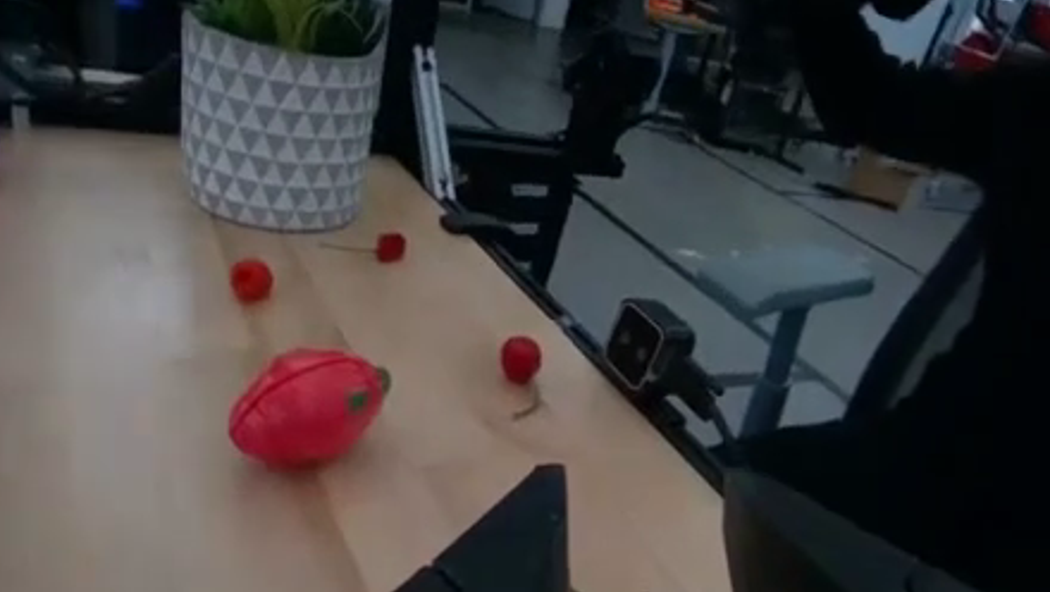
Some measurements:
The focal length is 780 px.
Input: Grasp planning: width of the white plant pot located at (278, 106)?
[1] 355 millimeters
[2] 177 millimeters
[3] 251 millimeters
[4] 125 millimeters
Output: 4
